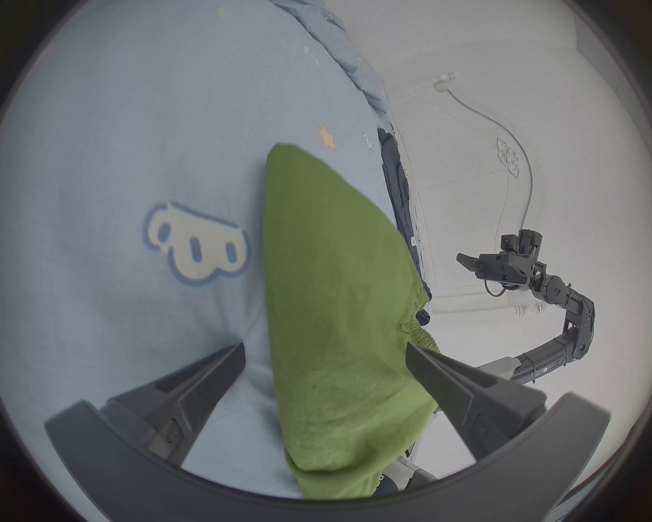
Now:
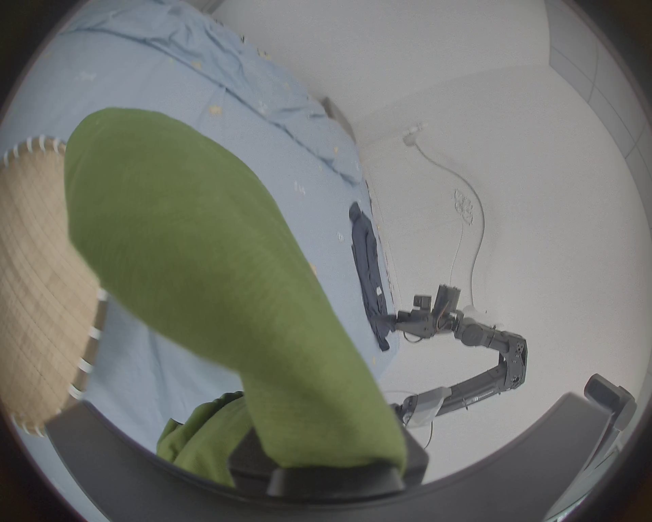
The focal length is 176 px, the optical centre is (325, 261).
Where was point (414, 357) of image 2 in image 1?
[444, 339]
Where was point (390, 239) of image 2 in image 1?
[421, 189]
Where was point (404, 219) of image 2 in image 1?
[438, 166]
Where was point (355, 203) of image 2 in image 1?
[381, 129]
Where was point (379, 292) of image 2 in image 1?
[413, 243]
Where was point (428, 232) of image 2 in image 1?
[468, 182]
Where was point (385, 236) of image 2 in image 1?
[414, 185]
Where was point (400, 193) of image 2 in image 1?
[432, 138]
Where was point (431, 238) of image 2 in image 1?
[471, 189]
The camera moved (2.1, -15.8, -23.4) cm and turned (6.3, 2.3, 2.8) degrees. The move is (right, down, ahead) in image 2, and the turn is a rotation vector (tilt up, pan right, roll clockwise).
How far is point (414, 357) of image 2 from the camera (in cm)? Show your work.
In image 1: (444, 339)
Lens distortion: too large to triangulate
Depth by eye ≈ 89.6 cm
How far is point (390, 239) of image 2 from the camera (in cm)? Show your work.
In image 1: (421, 189)
Lens distortion: too large to triangulate
Depth by eye ≈ 108.4 cm
